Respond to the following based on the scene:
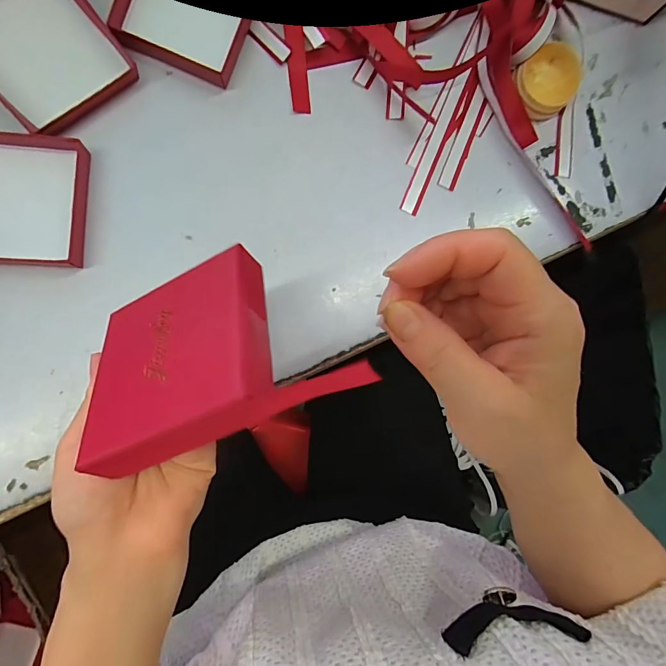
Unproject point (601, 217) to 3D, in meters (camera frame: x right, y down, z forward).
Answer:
(0.248, -0.107, 0.352)

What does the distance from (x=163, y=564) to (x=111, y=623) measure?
36mm

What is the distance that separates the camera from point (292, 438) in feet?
1.64

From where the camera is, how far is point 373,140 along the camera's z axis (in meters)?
0.33

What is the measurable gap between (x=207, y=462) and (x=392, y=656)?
13.0cm

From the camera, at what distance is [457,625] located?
0.19 metres

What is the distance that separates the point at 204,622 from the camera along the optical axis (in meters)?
0.31

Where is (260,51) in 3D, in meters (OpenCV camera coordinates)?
(-0.060, -0.234, 0.317)

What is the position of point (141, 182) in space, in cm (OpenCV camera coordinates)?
(-15.0, -11.8, 29.9)

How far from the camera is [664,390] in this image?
1321 mm

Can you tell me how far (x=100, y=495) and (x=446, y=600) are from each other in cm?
19.7

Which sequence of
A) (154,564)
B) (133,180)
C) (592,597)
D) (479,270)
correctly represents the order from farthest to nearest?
1. (133,180)
2. (592,597)
3. (154,564)
4. (479,270)

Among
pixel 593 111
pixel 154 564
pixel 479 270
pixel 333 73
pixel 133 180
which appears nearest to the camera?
pixel 479 270

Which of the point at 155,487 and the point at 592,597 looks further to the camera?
the point at 592,597

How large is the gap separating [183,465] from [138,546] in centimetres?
4.0

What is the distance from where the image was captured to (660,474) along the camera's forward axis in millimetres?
1498

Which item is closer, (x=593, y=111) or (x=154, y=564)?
(x=154, y=564)

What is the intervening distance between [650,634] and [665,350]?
144.1 cm

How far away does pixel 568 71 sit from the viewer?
1.100 feet

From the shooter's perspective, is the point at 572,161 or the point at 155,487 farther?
the point at 572,161

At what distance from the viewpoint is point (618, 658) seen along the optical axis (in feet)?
0.59

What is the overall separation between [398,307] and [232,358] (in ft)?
0.22

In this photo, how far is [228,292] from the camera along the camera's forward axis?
173mm
